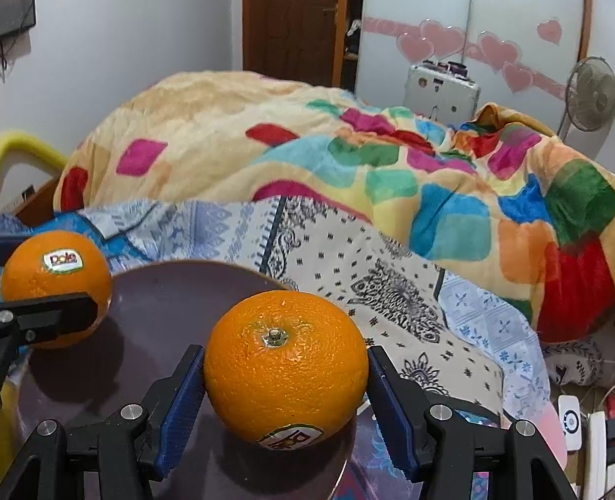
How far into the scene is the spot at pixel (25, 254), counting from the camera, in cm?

9.9 cm

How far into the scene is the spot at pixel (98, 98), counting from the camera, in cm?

112.5 cm

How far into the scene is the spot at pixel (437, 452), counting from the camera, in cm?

5.6 cm

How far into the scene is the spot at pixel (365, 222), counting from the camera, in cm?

35.1 cm

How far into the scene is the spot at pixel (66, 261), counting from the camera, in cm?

11.0 cm

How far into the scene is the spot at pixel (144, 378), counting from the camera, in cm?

14.7 cm

